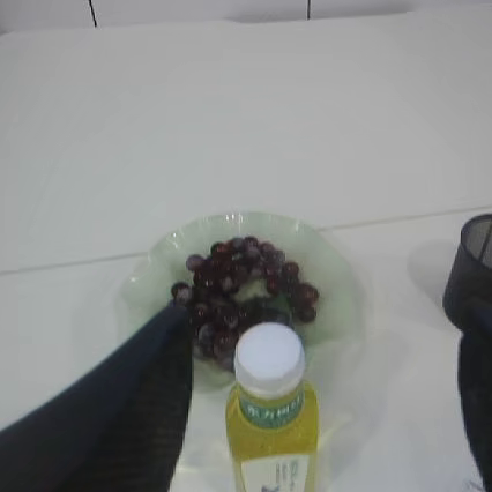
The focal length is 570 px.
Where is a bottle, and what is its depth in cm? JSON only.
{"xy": [271, 405], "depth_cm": 33.2}
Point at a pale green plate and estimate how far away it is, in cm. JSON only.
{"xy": [146, 290], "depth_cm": 54.7}
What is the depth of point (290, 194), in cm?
72.3
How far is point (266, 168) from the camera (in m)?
0.761
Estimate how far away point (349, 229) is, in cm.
68.2
